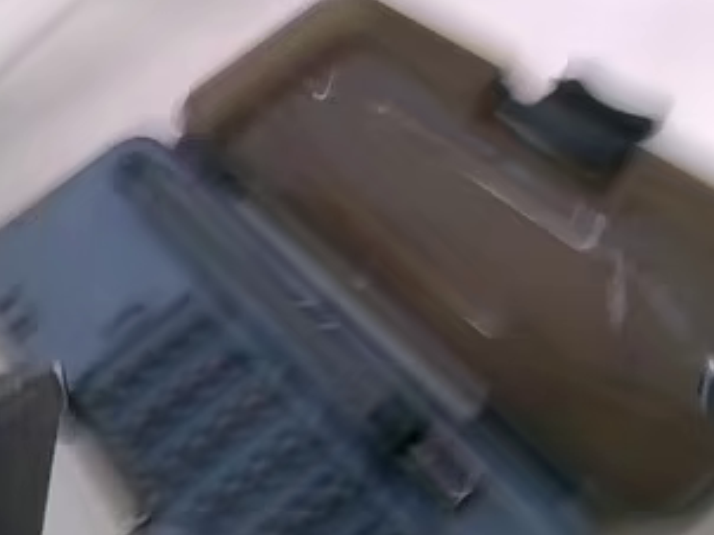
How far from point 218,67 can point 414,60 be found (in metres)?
0.077

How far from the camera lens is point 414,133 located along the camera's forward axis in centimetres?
28.2

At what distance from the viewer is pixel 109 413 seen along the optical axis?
9.39 inches

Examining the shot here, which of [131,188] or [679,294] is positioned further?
[131,188]

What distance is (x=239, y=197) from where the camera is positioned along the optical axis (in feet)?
0.916

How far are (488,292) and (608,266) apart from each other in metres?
0.030

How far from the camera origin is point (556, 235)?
24.7 cm

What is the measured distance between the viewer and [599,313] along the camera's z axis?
22.9cm

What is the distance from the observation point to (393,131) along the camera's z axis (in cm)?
28.4

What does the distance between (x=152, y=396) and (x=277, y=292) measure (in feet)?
0.142

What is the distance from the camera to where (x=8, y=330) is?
0.874 feet

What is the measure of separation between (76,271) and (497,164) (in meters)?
0.126

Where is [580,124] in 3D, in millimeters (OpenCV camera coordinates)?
(61, -39, 270)

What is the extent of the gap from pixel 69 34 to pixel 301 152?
14.6 cm

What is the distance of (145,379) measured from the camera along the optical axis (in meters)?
0.243

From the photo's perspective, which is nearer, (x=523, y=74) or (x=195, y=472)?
(x=195, y=472)

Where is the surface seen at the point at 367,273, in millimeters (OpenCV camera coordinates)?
(2, 2, 252)

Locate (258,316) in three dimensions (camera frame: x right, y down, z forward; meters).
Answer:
(-0.026, 0.013, 0.247)

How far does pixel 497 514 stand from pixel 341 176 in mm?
115

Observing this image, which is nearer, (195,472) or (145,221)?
(195,472)

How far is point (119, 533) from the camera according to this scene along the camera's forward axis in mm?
227
